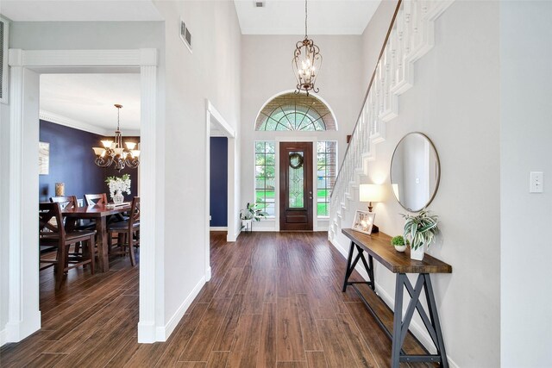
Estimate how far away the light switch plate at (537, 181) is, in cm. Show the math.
Opposite edges: (536, 171), (536, 193)
Real size: about 12.5 cm
Apparent size = 193 - 171 = 22 px
Focal length: about 240 px
Depth = focal length * real size / apparent size = 240 * 12.5 / 22 = 136.4 cm
